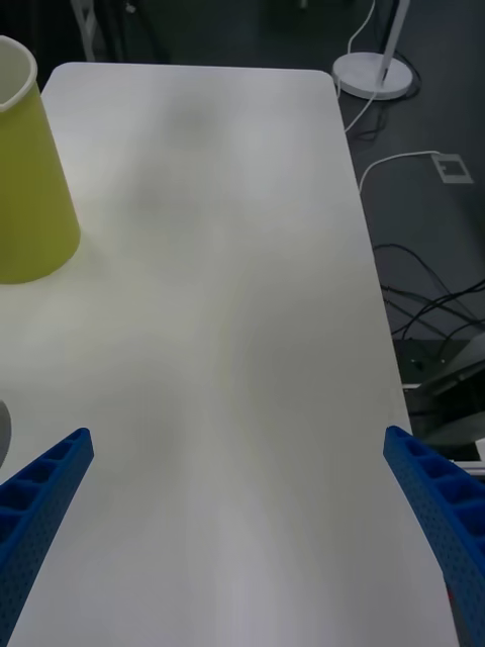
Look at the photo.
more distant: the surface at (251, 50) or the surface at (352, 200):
the surface at (251, 50)
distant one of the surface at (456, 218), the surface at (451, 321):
the surface at (456, 218)
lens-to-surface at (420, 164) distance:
1.91 m
